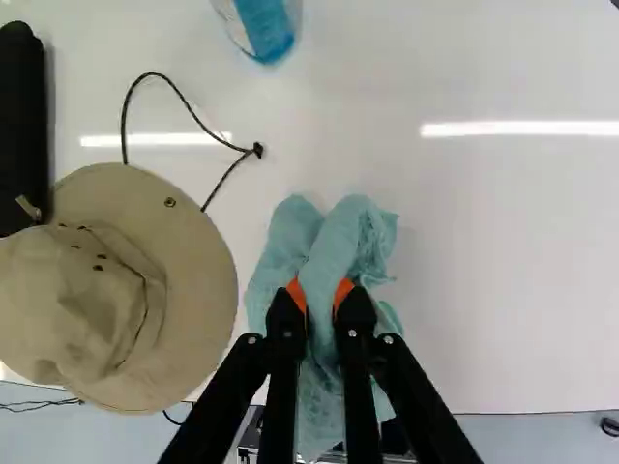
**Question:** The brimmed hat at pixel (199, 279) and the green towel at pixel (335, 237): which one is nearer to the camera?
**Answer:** green towel

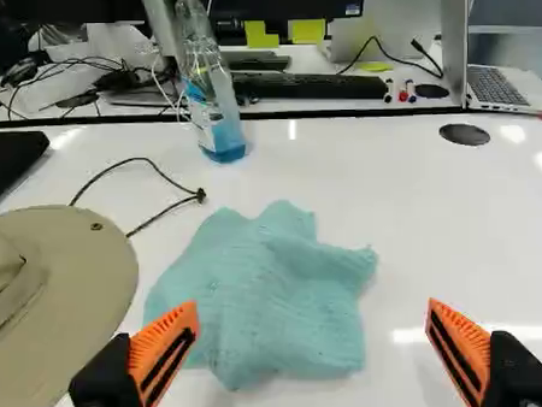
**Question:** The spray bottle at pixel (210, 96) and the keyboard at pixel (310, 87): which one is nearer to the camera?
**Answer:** spray bottle

